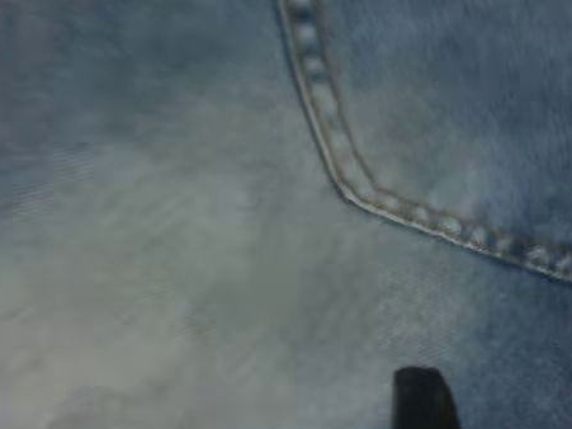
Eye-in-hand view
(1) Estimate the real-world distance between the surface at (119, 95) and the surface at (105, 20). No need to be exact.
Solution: 0.02 m
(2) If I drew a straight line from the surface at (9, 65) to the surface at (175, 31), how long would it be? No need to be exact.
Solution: 0.04 m
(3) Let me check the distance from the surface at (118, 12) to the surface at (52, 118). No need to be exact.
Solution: 0.03 m
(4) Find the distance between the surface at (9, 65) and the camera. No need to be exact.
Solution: 0.21 m
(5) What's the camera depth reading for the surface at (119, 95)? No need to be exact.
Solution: 0.22 m
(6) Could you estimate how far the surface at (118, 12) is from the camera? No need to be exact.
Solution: 0.22 m
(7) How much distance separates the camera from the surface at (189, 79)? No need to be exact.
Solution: 0.22 m
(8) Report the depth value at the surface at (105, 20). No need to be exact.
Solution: 0.21 m
